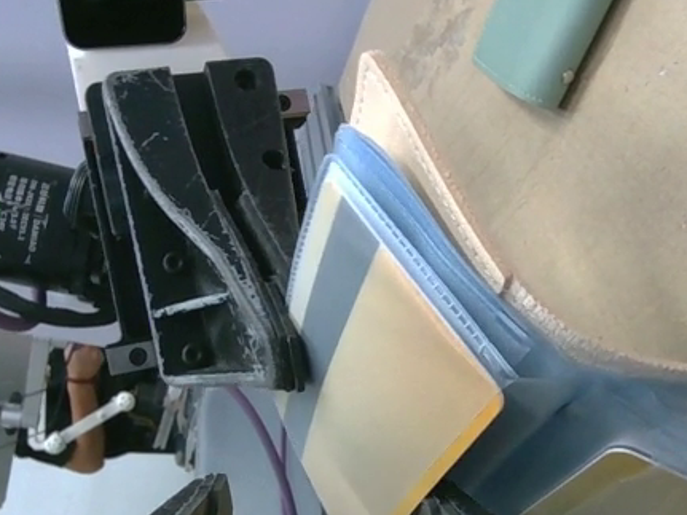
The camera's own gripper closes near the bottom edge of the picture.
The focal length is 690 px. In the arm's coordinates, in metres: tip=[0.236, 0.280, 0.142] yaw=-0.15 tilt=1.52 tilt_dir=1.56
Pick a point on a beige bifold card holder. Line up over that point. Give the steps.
Beige bifold card holder: pixel (502, 405)
Spot straight below the gripper: (365, 502)
Error right in the picture ≈ 0.054 m
Error up in the picture ≈ -0.008 m (as if seen from straight overhead; perspective puts the point's pixel above the landing spot)
Picture right, in the arm's axes = (cos(yaw), sin(yaw)) = (cos(-0.15), sin(-0.15)) = (0.989, -0.149)
Picture up, in the arm's axes = (-sin(yaw), cos(yaw)) = (0.149, 0.989)
Move = error right × picture right + error up × picture up = 0.054 × (0.989, -0.149) + (-0.008) × (0.149, 0.989) = (0.052, -0.016) m
Goal = tip + move = (0.236, 0.280) + (0.052, -0.016) = (0.288, 0.264) m
Distance to move = √(0.052² + (-0.016)²) = 0.054 m
Lined up before the move (within 0.02 m)? 0.054 ≥ 0.02, so no
